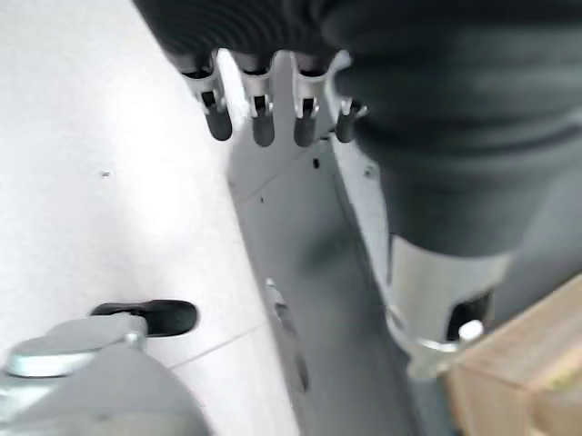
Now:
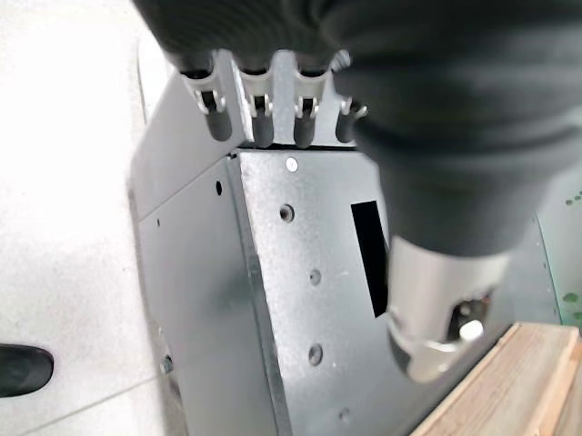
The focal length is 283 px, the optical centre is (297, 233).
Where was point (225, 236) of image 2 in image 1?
[325, 200]
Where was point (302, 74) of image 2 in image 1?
on the gripper
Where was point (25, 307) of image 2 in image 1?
[175, 273]
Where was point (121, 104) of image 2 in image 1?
hidden
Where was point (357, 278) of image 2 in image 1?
hidden
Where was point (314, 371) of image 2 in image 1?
hidden
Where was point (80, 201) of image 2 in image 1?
[197, 192]
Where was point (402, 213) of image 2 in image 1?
on the gripper
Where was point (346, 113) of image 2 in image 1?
on the gripper
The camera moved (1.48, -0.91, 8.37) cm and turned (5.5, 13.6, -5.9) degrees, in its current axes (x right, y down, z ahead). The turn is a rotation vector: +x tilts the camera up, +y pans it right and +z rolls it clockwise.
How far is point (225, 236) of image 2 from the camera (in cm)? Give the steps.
Same point in image 1: (325, 200)
Lens distortion: small
Without the rotation = (325, 200) rotated by (-5.5, -13.6, 5.9) degrees = (259, 227)
Shift in x = 259 - 225 = 34 px
Pixels from centre = 259 - 297 = -38 px
Depth = (focal length * move right - pixels from centre * move ahead) / shift = (283 * 1.48 - (-38) * 8.37) / 34 = (418.84 - (-318.06)) / 34 = 736.9 / 34 = 21.7 cm
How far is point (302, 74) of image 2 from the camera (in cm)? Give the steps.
Same point in image 1: it moves with the camera, so can't triangulate
Depth by eye ≈ 11.9 cm
